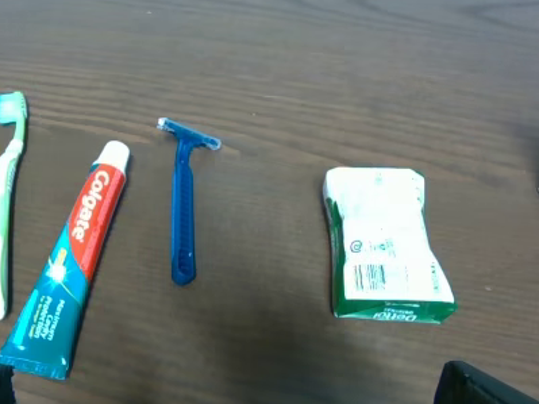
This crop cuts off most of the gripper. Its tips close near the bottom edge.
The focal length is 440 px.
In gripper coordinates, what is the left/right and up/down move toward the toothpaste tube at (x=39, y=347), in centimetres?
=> You'd move 8.2 cm to the left and 6.6 cm down.
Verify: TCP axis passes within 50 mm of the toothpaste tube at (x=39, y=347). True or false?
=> False.
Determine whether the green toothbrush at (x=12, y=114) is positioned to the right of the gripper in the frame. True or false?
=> False.
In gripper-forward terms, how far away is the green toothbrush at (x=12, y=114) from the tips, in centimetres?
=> Approx. 24.4 cm.
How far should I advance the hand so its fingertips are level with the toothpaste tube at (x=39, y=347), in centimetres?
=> 8.8 cm or so.
